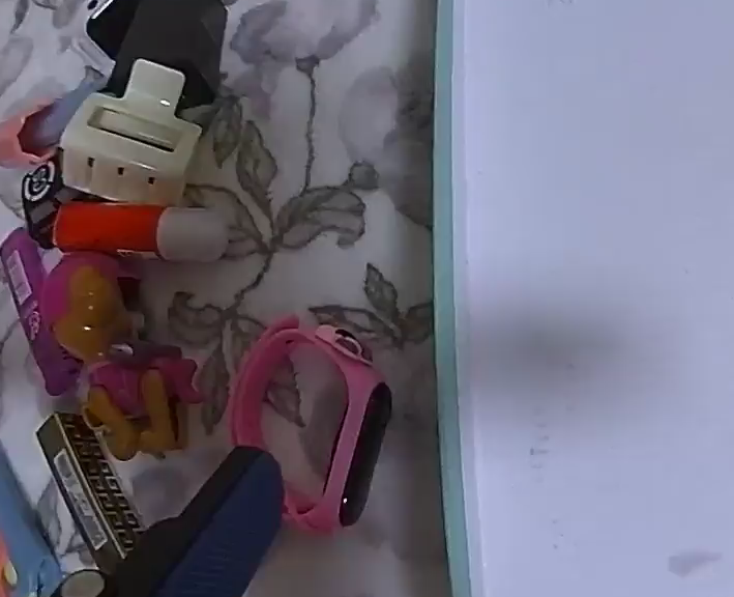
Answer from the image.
[INFO] the surface at x=114, y=368 distance from lens (cm): 21
[INFO] which farther the surface at x=341, y=20 or the surface at x=702, y=513: surface at x=341, y=20
[INFO] the surface at x=114, y=368 ↔ the surface at x=185, y=328 distance (cm): 3
[INFO] camera-to-surface at x=185, y=328 distance (cm): 23
[INFO] the surface at x=299, y=151 camera range (cm): 23
